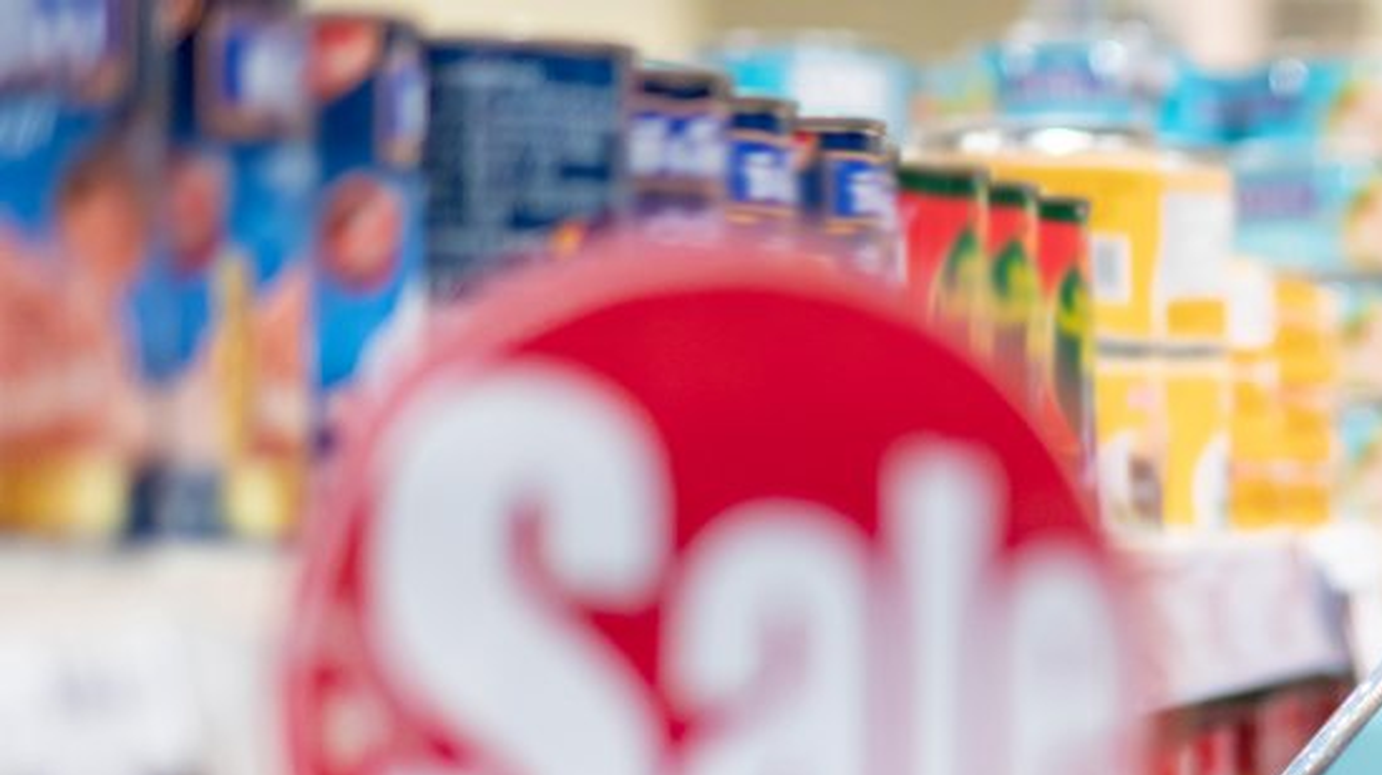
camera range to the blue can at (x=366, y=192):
81.1 cm
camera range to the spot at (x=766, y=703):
74.5 cm
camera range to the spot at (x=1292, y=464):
133.6 cm
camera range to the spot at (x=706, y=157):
88.6 cm
